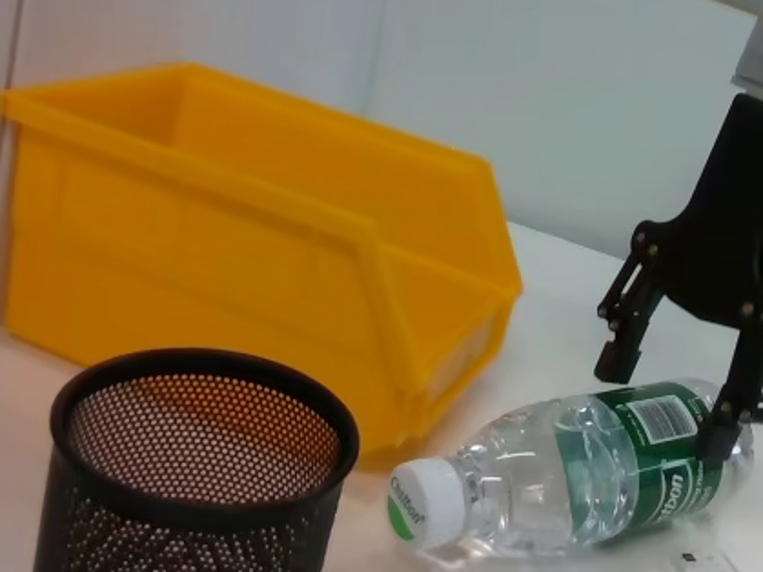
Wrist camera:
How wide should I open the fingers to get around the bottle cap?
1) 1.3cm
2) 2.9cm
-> 2
